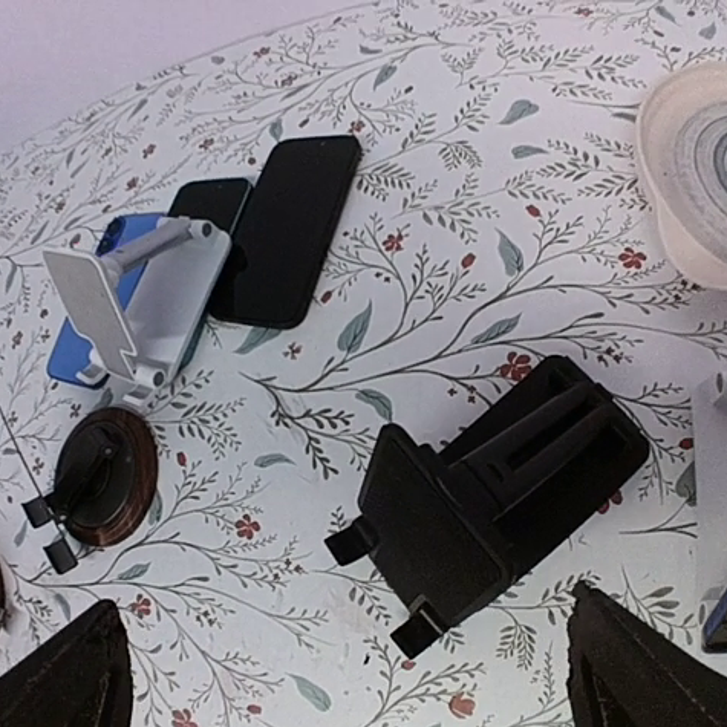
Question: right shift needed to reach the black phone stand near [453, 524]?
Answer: yes

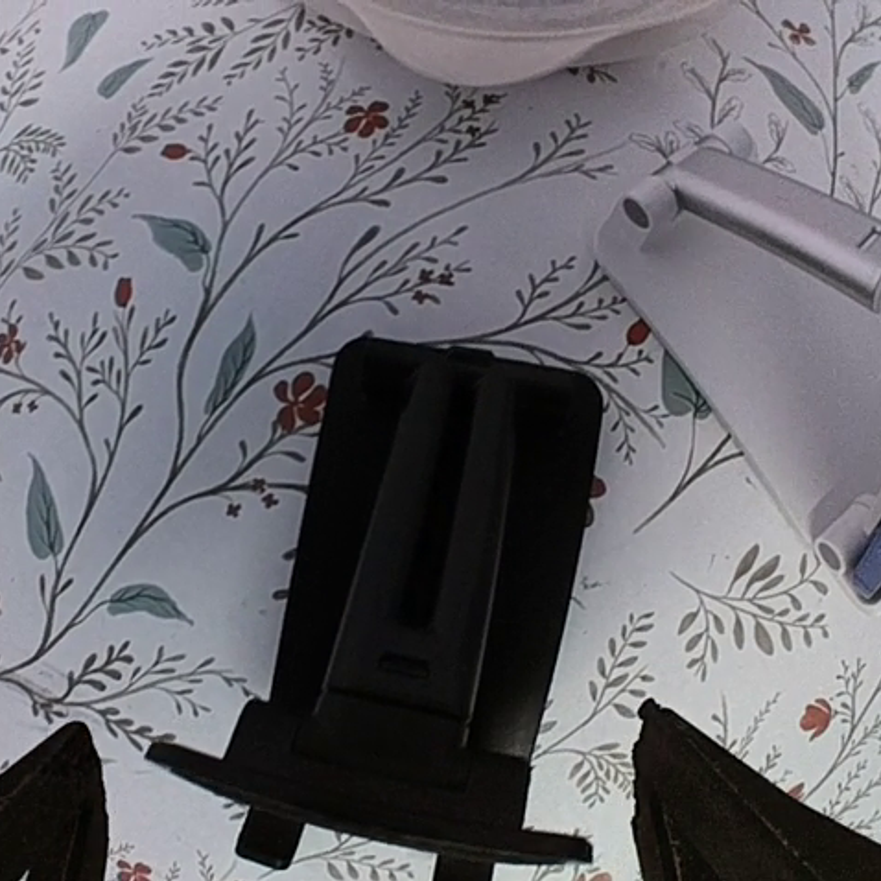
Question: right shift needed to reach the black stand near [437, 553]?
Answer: yes

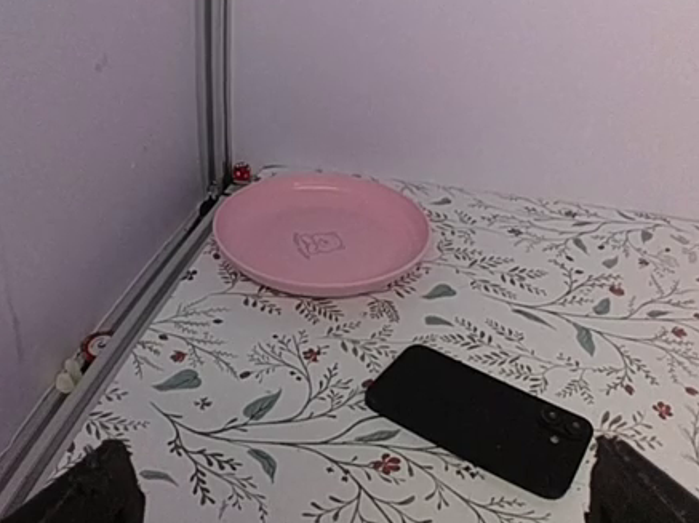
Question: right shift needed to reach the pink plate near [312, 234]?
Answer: no

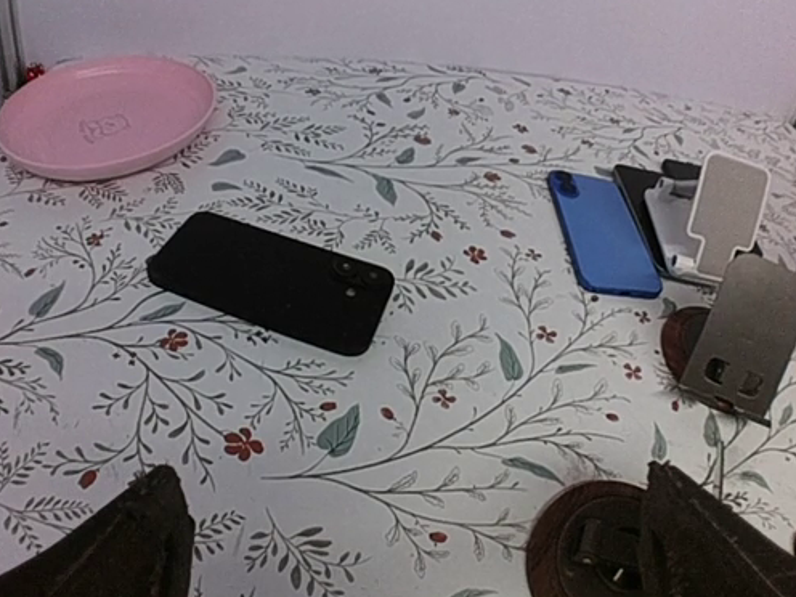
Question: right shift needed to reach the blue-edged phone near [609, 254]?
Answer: yes

